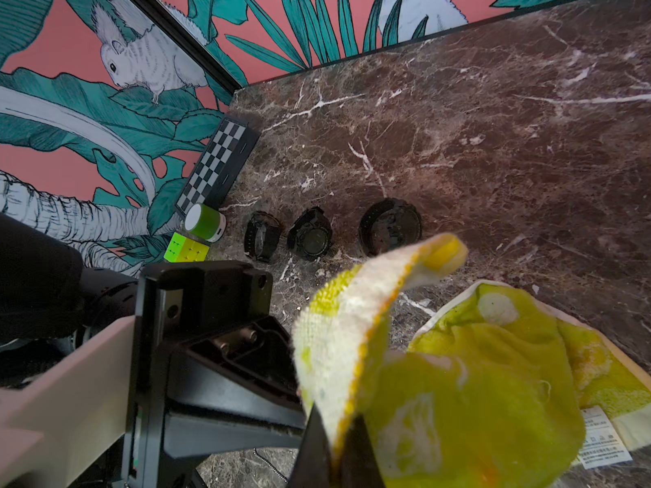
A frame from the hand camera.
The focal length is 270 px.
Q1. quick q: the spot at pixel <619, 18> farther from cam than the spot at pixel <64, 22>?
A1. no

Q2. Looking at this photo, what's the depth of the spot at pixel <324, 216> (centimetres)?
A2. 40.6 centimeters

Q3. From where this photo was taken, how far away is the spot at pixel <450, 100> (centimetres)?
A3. 36.7 centimeters

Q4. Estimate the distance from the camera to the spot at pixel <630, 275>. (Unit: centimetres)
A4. 21.8 centimeters

